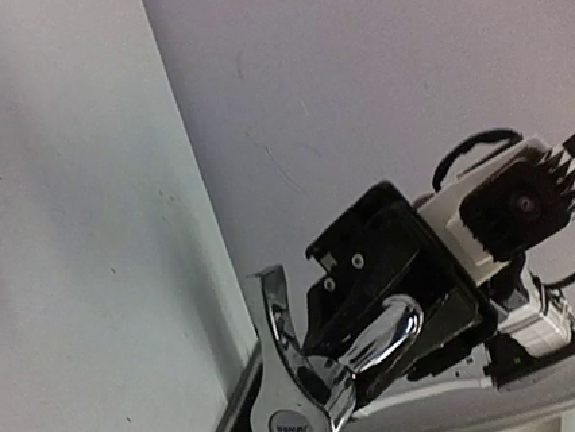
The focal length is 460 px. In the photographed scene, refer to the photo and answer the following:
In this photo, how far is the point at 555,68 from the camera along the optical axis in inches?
24.87

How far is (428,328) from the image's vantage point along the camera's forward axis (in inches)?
8.00

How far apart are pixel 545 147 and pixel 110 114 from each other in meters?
0.463

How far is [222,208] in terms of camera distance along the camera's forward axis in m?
0.766

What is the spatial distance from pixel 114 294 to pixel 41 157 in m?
0.149

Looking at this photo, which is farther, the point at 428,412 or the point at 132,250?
the point at 428,412

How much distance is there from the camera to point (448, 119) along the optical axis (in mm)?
682

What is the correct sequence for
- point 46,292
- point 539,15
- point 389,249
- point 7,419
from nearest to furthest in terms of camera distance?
1. point 389,249
2. point 7,419
3. point 46,292
4. point 539,15

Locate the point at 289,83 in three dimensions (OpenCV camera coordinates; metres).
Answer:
(0.005, -0.210, 0.707)

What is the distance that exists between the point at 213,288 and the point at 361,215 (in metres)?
0.455

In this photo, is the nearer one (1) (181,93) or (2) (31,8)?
(2) (31,8)

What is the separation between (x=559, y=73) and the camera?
24.89 inches

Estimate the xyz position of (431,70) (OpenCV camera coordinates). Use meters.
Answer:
(0.226, -0.224, 0.670)

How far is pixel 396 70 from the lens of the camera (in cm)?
67.9

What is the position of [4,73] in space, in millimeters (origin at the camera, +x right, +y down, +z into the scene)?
(-242, -128, 334)

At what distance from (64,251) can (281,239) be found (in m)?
0.440

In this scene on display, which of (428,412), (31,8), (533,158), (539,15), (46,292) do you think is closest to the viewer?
(533,158)

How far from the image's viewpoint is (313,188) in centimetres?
73.9

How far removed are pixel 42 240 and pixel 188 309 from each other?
0.254 metres

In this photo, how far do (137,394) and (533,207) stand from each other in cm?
38.1

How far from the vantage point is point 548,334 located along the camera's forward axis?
1.392 ft

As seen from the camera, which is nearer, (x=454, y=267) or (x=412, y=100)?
(x=454, y=267)

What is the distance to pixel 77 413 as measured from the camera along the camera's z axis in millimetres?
318
